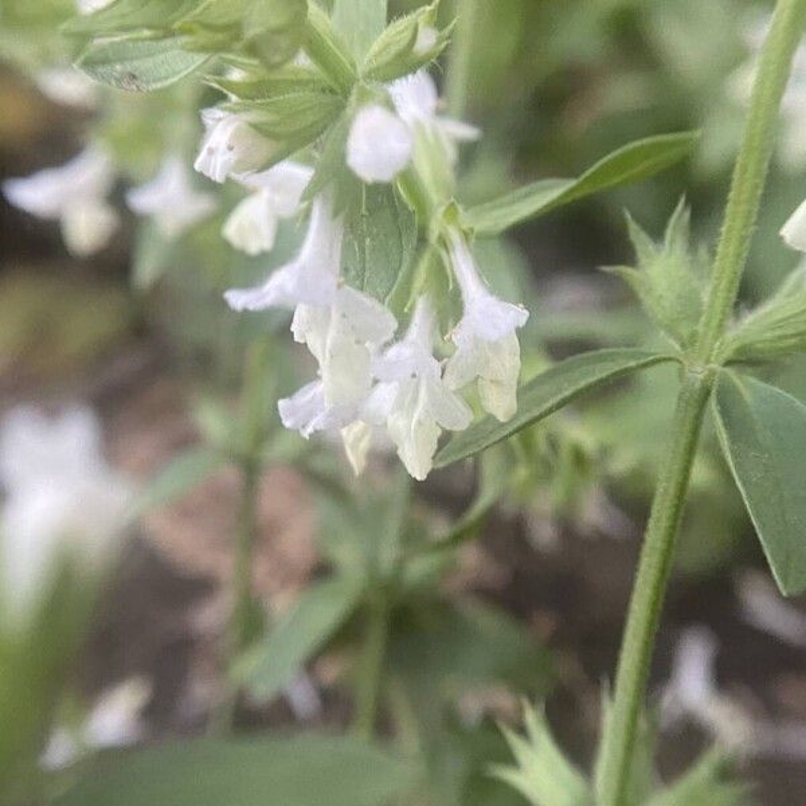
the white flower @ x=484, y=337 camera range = 13.7 centimeters
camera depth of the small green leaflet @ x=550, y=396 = 14.5 centimeters
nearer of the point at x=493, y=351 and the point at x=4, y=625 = the point at x=493, y=351
